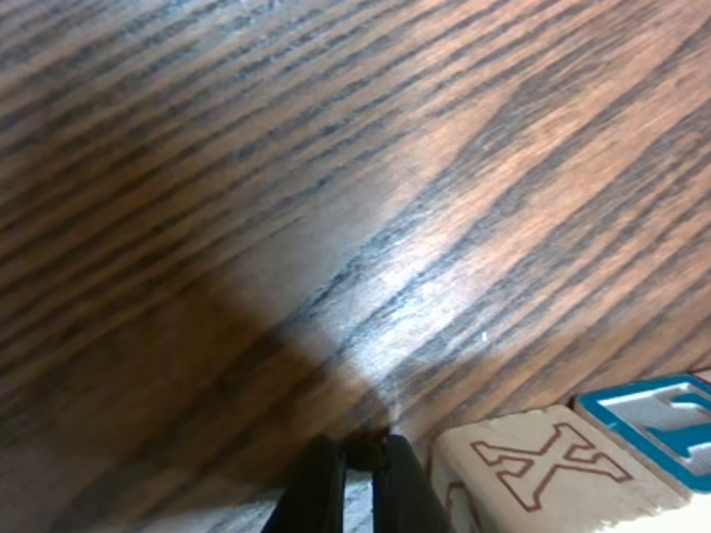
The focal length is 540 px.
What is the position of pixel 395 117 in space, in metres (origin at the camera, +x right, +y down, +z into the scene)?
(0.006, -0.022, 0.080)

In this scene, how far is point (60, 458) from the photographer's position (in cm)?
8.0

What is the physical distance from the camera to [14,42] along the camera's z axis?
63mm

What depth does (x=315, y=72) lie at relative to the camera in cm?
7.4

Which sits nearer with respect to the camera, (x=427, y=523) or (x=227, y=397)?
(x=427, y=523)

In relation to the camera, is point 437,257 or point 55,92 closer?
point 55,92

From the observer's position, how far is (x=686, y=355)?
0.374ft

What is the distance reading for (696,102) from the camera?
0.312 ft

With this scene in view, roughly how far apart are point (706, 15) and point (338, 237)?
0.236 ft

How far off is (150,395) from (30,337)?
0.061 feet

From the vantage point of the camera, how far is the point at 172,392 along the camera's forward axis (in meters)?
0.082

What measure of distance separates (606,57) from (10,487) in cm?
11.4

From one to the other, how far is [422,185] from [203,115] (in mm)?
34

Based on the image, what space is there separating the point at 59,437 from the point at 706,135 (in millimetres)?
120

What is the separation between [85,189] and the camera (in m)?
0.070

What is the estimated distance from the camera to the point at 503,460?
0.303 ft

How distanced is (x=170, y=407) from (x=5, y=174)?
4.0 centimetres

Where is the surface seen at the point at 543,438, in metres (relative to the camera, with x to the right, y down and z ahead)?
(0.034, 0.031, 0.097)

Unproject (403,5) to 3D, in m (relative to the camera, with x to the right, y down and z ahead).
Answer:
(0.007, -0.036, 0.075)

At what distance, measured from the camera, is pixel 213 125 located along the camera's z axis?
2.85 inches
